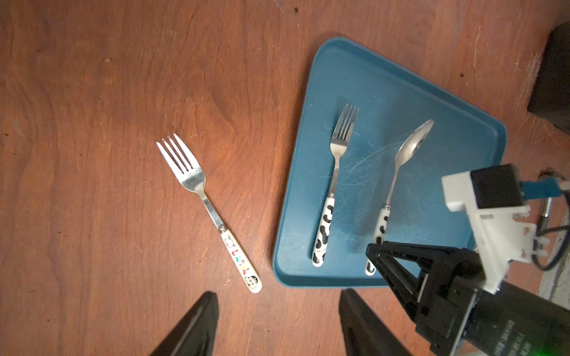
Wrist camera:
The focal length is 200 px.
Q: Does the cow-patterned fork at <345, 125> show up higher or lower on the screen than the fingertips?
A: higher
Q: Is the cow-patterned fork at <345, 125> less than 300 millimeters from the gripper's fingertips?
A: yes
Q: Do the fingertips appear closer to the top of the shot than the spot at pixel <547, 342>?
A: yes
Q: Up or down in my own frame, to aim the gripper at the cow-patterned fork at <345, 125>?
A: up
